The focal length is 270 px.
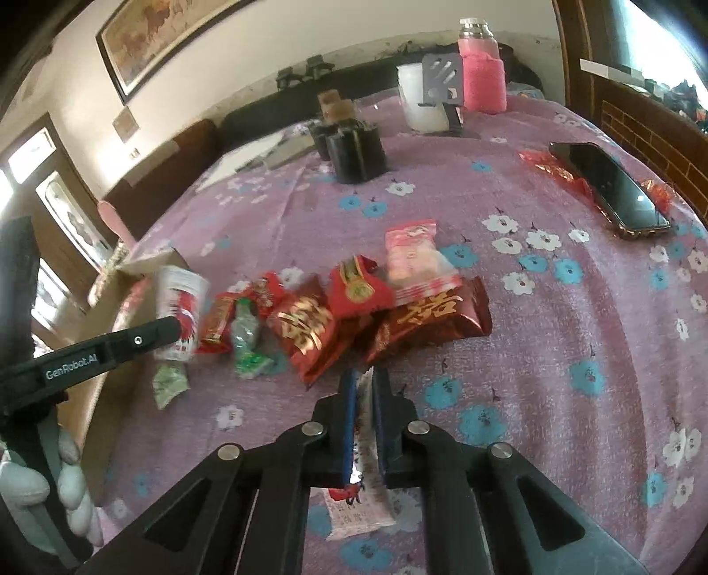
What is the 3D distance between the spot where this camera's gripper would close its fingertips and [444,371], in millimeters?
41

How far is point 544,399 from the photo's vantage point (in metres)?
0.105

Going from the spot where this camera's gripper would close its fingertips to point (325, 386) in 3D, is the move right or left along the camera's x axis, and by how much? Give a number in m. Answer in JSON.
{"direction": "left", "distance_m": 0.021}

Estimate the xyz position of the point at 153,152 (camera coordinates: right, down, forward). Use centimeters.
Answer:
(-117.9, -86.6, 102.6)

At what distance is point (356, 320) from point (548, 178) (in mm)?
229

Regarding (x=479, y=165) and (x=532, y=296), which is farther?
(x=479, y=165)

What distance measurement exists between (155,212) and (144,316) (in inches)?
53.26

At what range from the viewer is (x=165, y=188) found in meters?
1.119

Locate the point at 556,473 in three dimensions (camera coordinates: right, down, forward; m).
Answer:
(0.088, 0.076, 0.081)

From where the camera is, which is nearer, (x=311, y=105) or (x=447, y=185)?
(x=447, y=185)

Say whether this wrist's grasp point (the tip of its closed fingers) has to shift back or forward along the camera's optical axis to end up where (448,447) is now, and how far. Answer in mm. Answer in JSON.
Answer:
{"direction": "back", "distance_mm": 65}

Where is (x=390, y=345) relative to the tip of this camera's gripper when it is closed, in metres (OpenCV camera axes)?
(0.013, -0.016, 0.005)

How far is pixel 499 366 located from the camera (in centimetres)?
12.3

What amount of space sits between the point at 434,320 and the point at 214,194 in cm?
47.6

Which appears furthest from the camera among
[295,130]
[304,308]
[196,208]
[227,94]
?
[227,94]

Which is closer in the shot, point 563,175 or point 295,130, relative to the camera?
point 563,175

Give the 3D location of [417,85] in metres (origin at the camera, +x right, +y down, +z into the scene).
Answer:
(0.073, -0.289, 0.267)

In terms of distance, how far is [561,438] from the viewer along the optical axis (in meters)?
0.090

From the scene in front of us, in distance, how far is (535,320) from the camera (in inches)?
5.15

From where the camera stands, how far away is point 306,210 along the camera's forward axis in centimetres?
26.3

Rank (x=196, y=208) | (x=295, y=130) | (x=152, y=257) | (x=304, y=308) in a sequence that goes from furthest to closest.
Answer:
(x=295, y=130)
(x=196, y=208)
(x=152, y=257)
(x=304, y=308)

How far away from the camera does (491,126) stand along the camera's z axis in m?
0.291

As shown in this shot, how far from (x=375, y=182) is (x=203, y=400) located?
0.821ft

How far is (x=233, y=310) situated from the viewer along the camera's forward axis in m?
0.187

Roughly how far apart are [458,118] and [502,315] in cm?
30.4

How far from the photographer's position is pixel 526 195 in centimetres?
19.1

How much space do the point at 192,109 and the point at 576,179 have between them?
7.303 feet
